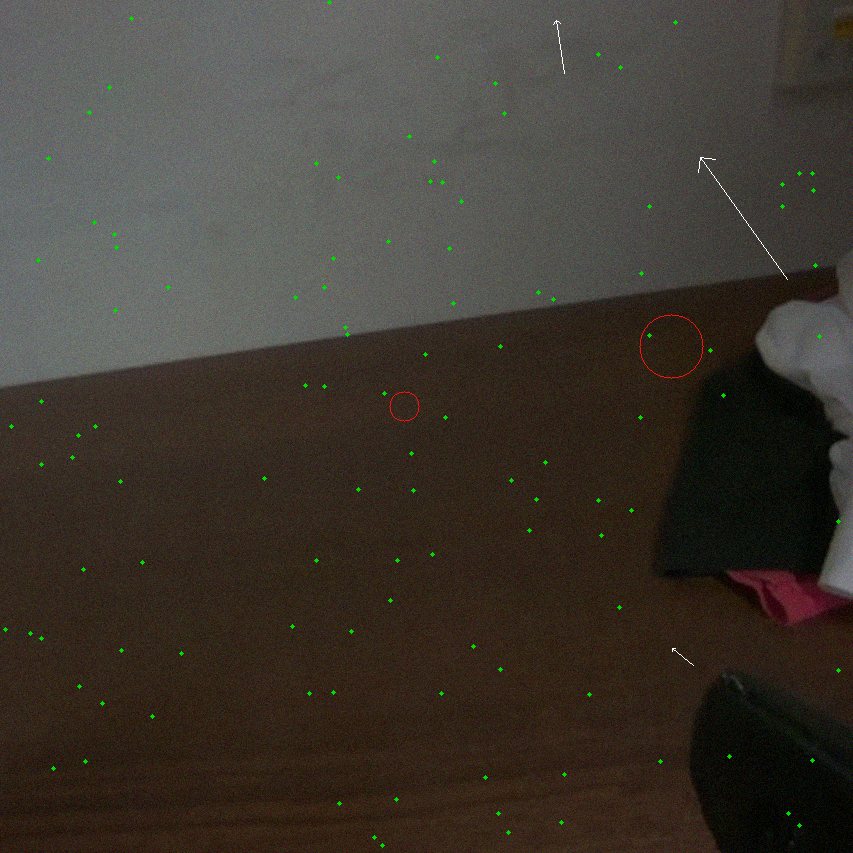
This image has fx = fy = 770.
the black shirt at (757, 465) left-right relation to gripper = right
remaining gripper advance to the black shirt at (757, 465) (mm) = 277
